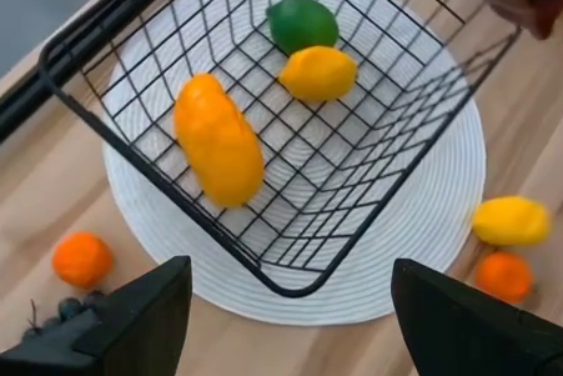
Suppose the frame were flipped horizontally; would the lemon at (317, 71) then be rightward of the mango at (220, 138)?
no
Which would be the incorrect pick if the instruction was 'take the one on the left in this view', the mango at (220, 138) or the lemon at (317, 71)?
the lemon
